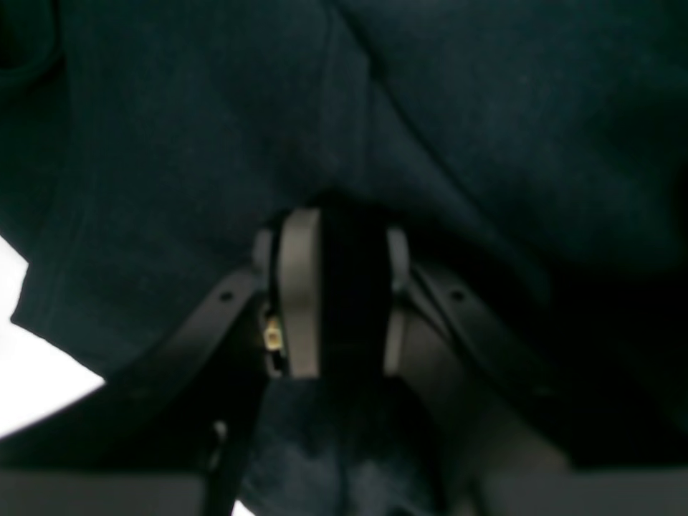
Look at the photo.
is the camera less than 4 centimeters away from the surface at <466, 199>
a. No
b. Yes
a
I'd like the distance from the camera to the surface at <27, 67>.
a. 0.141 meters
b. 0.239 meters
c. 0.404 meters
a
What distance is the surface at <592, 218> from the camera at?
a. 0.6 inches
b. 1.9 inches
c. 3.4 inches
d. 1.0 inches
c
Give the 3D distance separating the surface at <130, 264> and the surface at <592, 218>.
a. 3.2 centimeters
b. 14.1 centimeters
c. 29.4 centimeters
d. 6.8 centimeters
b
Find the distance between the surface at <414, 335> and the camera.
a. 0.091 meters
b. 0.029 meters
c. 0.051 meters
a
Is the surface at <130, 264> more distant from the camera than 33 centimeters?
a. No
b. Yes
a
